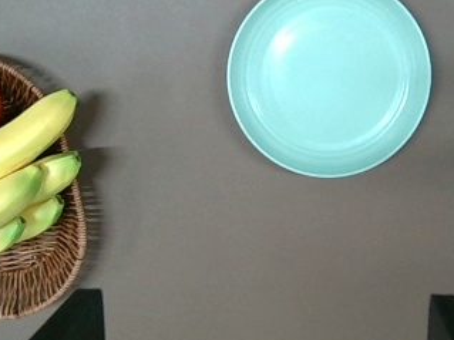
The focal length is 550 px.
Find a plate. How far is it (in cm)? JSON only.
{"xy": [328, 60], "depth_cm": 55.3}
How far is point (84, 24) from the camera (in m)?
0.558
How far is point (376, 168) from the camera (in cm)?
57.4
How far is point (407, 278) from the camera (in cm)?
59.2
